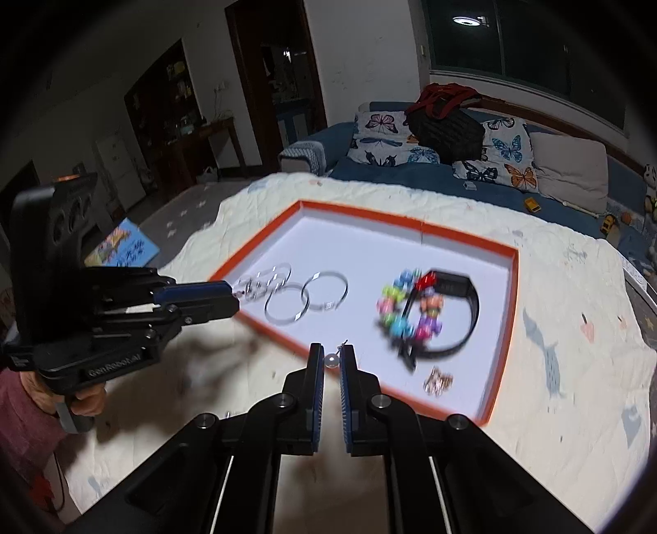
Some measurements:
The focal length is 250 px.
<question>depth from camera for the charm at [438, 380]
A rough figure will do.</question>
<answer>0.17 m.</answer>
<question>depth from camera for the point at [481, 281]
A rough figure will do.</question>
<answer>0.22 m.</answer>
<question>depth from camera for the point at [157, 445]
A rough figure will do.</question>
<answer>0.15 m.</answer>
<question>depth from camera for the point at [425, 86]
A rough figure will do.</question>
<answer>1.37 m.</answer>
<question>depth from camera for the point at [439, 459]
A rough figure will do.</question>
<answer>0.06 m.</answer>
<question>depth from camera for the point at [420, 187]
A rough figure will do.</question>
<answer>1.09 m.</answer>
